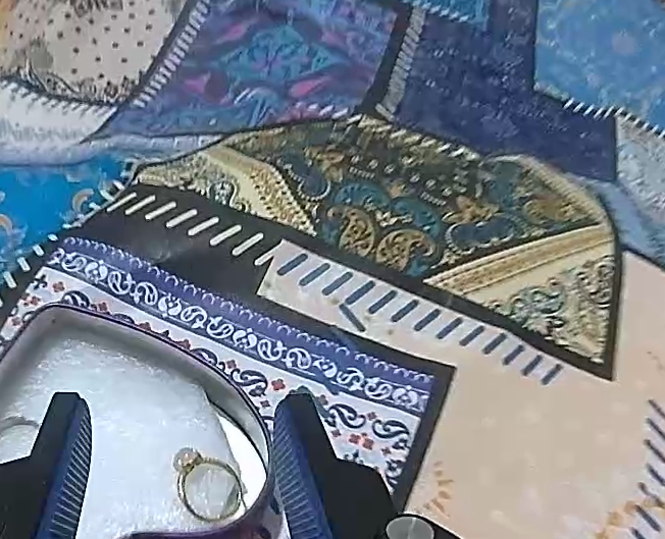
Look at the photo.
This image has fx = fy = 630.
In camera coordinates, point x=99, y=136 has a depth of 42.8 cm.
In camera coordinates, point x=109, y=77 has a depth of 49.8 cm.
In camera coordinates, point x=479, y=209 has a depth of 29.8 cm.
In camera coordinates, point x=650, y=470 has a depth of 23.2 cm.
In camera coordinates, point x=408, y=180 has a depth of 30.1 cm.
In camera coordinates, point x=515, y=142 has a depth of 49.3 cm.
